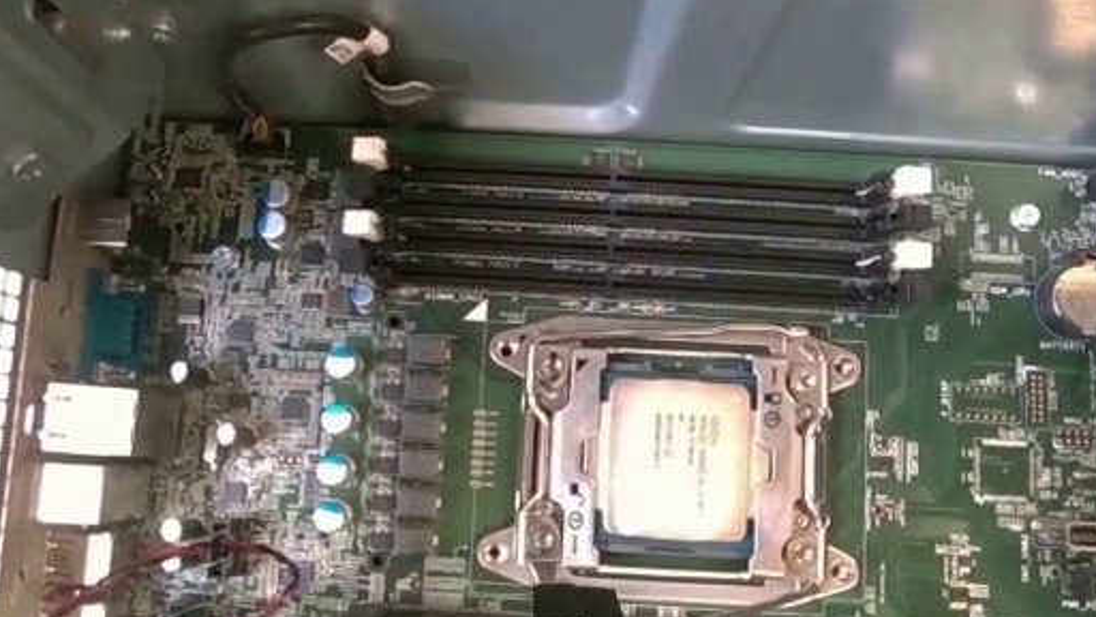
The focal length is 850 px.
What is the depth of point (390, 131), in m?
0.24
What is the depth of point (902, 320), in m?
0.24
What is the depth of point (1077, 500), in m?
0.23
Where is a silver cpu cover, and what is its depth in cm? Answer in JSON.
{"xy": [701, 455], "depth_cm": 22.4}
